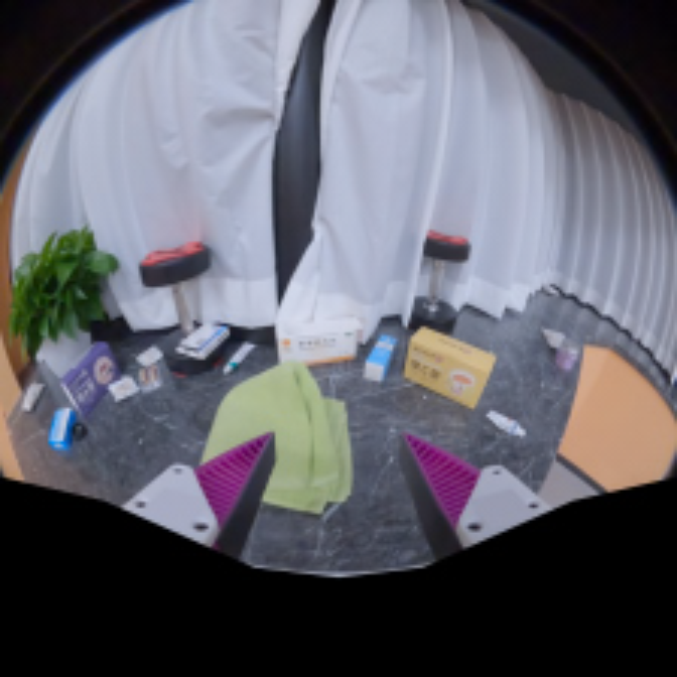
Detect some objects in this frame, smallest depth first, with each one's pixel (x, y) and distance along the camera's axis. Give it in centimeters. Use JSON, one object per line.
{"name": "green cloth", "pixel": [312, 445], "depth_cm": 34.3}
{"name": "red black stool", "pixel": [176, 267], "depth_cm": 40.6}
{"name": "white tube", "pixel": [512, 427], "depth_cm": 41.0}
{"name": "yellow box", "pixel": [439, 364], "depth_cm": 47.8}
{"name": "blue white box", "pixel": [207, 340], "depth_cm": 51.2}
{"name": "blue white box", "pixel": [379, 361], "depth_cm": 53.1}
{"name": "white orange box", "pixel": [327, 340], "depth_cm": 55.9}
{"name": "white tube", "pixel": [240, 355], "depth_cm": 58.5}
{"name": "red black stool", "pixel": [430, 309], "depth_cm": 72.3}

